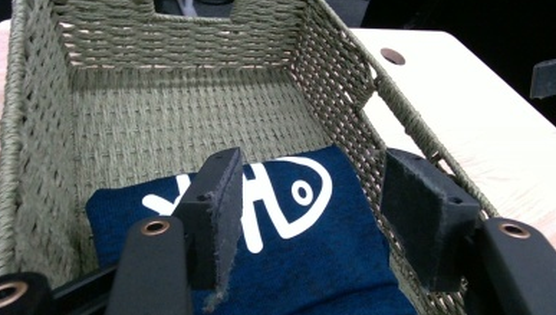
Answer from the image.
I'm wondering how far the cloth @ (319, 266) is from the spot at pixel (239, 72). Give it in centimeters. About 27.0cm
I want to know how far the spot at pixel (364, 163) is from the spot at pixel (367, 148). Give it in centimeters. About 1.5cm
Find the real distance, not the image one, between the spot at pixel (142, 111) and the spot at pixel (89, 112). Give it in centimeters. About 4.7cm
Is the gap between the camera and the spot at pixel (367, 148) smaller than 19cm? Nope
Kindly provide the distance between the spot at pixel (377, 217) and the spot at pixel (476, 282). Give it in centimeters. About 23.9cm
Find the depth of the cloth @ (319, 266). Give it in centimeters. About 21.7cm
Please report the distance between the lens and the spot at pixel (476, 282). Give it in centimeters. About 6.7cm
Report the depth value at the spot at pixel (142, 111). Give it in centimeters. About 31.9cm
